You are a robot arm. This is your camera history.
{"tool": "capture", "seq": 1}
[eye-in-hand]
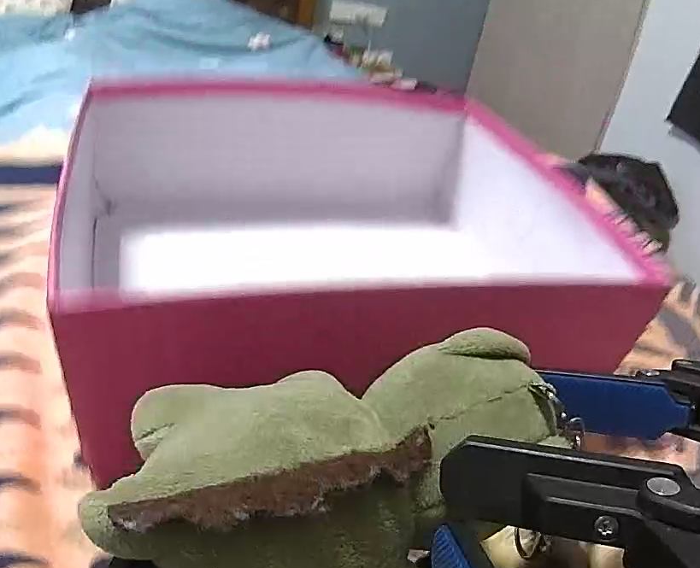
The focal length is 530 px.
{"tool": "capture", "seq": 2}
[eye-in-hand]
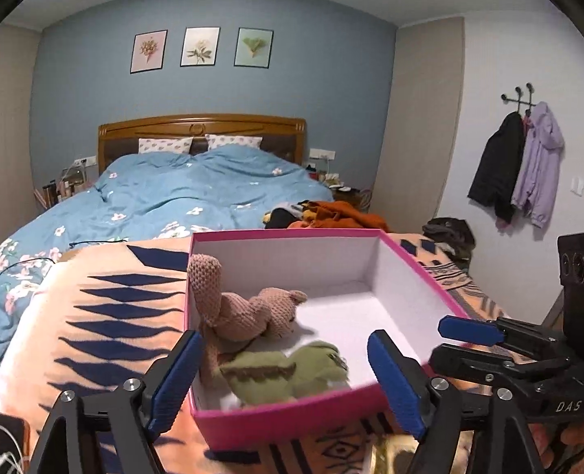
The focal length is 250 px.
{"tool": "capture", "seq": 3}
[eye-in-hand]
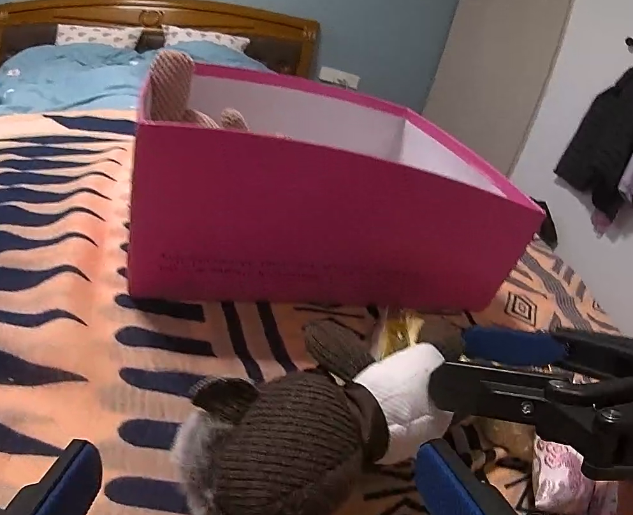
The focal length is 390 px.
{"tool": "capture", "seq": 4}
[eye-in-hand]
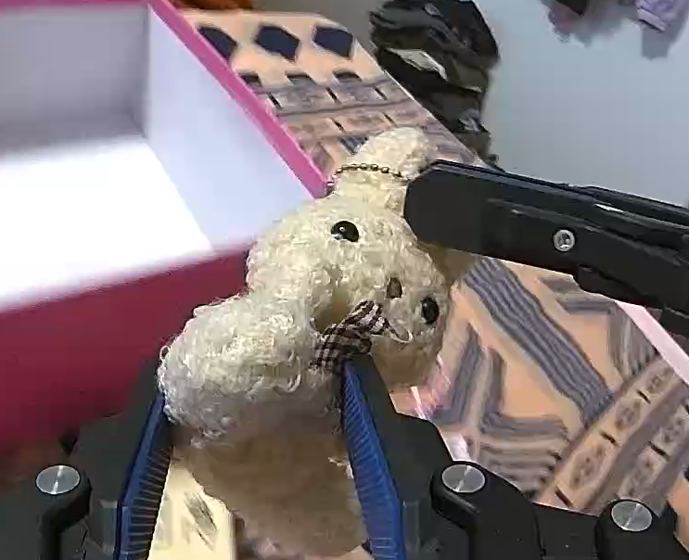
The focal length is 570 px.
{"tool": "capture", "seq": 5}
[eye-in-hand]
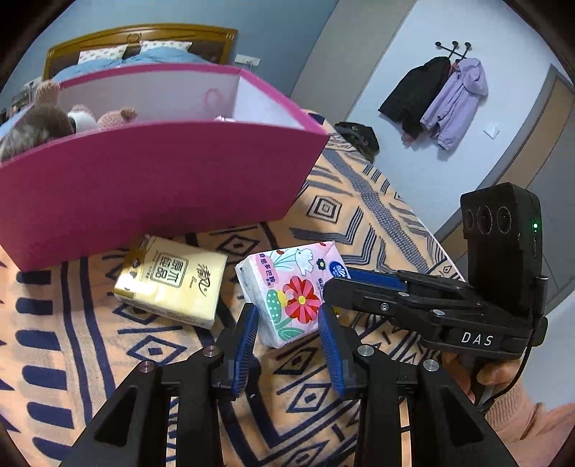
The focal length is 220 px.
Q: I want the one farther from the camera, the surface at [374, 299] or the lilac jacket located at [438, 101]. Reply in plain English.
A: The lilac jacket located at [438, 101] is further.
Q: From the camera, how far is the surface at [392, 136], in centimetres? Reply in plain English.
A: About 130.9 cm.
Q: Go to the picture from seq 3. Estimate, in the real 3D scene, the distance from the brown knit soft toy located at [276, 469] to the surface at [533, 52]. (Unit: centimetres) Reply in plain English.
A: I'd say 223.4 cm.
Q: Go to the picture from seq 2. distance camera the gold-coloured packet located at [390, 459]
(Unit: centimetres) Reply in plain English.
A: 15.0 cm, roughly.
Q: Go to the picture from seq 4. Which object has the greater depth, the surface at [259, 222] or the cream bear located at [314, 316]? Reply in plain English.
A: The surface at [259, 222] is further away.
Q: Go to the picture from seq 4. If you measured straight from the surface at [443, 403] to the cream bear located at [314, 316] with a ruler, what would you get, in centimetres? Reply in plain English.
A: roughly 24.0 cm
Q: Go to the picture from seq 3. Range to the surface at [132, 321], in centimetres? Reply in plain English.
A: 19.5 cm.
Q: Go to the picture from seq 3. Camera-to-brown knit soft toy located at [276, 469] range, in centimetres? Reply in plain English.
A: About 10.7 cm.
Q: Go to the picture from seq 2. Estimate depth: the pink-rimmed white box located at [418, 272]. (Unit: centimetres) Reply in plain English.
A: It's 31.3 cm away.
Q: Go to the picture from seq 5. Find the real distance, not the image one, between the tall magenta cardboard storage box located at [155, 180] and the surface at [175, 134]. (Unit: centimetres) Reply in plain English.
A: That's roughly 3.4 cm.
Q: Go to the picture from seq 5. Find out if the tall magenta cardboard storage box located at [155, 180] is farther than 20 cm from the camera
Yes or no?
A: no
